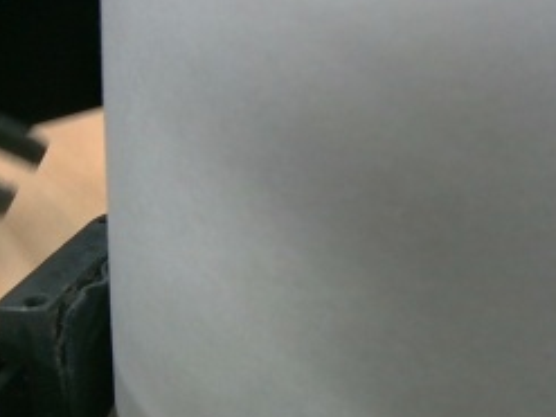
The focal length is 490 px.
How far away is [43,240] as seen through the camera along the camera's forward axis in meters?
0.417

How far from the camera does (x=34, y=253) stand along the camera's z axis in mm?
404

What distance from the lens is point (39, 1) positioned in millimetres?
843

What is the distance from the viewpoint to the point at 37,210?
17.73 inches

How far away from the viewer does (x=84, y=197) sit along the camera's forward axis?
0.466 meters
